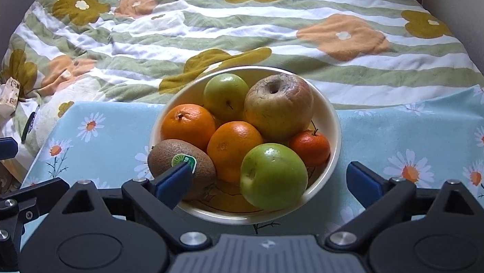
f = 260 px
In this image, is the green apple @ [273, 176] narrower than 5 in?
Yes
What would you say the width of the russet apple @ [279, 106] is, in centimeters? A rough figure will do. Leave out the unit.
7
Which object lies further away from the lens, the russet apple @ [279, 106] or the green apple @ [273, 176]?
russet apple
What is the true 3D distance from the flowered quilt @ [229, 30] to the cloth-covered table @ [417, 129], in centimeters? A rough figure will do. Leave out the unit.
70
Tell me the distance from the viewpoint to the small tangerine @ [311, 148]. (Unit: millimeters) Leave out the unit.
230
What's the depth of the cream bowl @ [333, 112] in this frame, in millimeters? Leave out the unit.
267
